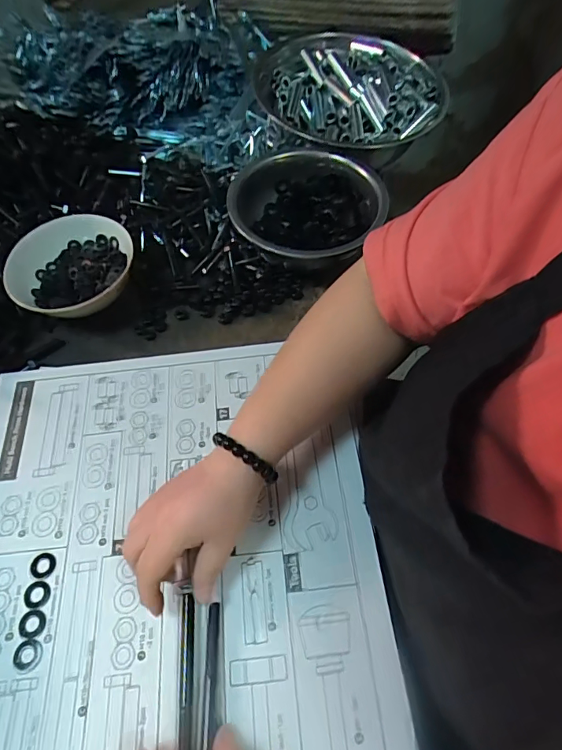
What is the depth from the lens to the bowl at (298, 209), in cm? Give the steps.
Edges: (226, 209), (388, 209)
Physical size across the view ≈ 18.9 cm
Size in pixels = 388 - 226 = 162 px
Focal length ≈ 460 px
Distance = focal length * physical size / size in pixels = 460 * 18.9 / 162 = 53.7 cm
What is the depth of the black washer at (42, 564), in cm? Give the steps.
Edges: (42, 552), (42, 578)
Physical size across the view ≈ 2.0 cm
Size in pixels = 578 - 552 = 26 px
Distance = focal length * physical size / size in pixels = 460 * 2.0 / 26 = 35.4 cm
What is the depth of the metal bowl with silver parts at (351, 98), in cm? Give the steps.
Edges: (254, 88), (447, 88)
Physical size across the view ≈ 25.9 cm
Size in pixels = 447 - 254 = 193 px
Distance = focal length * physical size / size in pixels = 460 * 25.9 / 193 = 61.7 cm
